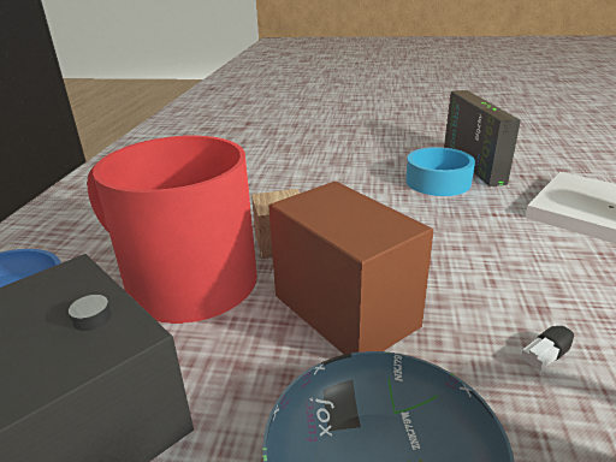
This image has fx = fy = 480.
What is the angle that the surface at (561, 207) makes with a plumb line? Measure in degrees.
88°
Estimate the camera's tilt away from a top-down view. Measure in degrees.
60°
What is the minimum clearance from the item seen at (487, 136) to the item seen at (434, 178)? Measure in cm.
1.1 cm
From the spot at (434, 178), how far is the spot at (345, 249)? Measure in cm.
21.9 cm
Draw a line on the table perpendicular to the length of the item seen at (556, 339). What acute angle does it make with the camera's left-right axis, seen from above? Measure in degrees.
55°
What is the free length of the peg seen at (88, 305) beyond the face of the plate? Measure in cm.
0.7 cm
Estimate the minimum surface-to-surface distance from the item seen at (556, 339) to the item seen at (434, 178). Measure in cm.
18.3 cm
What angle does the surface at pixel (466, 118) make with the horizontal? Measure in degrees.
90°
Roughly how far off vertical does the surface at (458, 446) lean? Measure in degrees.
59°
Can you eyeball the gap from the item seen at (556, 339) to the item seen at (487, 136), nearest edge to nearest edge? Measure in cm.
20.1 cm
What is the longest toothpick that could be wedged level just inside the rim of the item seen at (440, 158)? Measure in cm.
5.1 cm
